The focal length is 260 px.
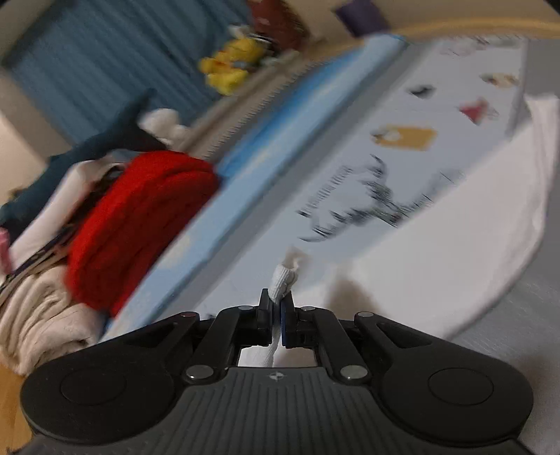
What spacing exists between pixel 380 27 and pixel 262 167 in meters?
1.016

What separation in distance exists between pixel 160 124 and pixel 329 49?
884 mm

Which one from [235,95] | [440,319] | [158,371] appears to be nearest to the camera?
[158,371]

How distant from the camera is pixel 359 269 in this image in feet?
0.962

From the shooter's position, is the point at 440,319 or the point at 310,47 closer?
the point at 440,319

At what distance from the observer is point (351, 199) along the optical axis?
37.6 cm

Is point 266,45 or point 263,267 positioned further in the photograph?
point 266,45

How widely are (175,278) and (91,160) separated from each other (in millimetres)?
526

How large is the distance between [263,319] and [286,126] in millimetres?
662

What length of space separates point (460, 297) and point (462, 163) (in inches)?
7.39

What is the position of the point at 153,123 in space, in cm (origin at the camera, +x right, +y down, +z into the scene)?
(-57.7, -51.8, 104.3)

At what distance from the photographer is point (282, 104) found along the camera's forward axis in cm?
91.7

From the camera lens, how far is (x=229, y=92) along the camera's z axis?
110.0 centimetres

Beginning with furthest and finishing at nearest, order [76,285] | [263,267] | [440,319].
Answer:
[76,285] > [263,267] > [440,319]

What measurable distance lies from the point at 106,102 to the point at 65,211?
1.200m

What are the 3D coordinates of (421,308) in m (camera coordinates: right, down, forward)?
(0.137, 0.070, 0.216)

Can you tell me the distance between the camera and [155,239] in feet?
2.241

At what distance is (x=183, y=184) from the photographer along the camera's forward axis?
2.152ft

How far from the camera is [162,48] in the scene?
1.347m

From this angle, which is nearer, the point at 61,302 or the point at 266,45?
the point at 61,302

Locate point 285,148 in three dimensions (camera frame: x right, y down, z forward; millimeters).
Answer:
(19, -205, 600)

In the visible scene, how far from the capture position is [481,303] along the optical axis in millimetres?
175

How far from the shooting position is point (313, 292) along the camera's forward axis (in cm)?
31.7
